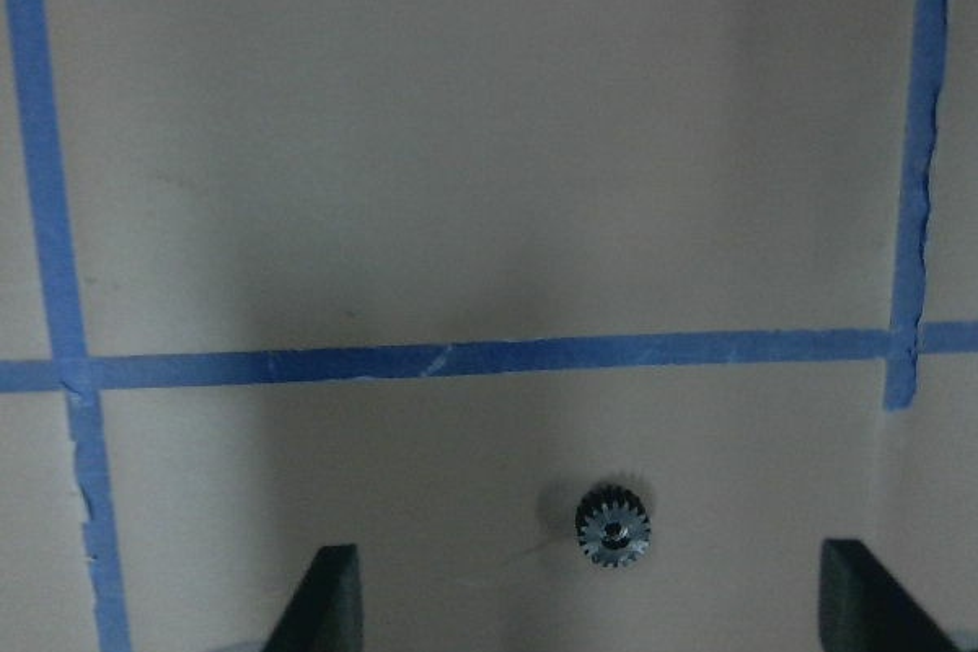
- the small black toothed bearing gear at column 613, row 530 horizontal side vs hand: right
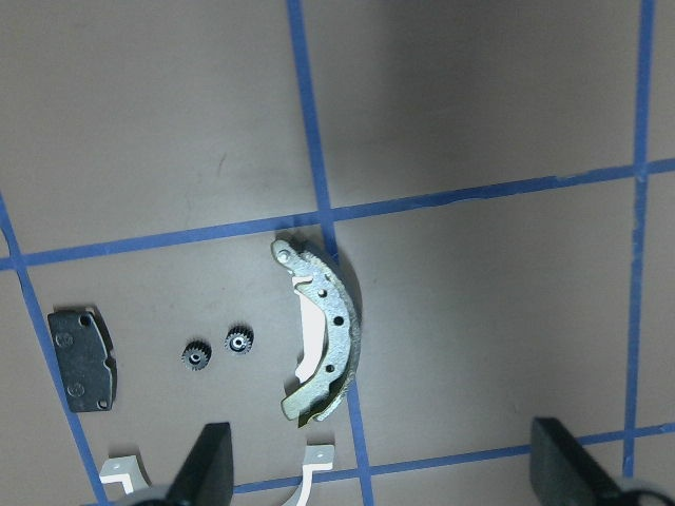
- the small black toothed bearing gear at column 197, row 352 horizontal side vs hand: left
